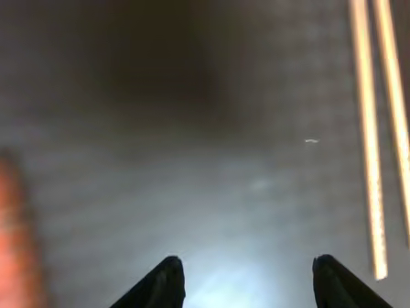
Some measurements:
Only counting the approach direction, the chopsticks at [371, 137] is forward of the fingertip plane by 12 cm.
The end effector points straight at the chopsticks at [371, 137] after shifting 8 cm to the right and 0 cm up.
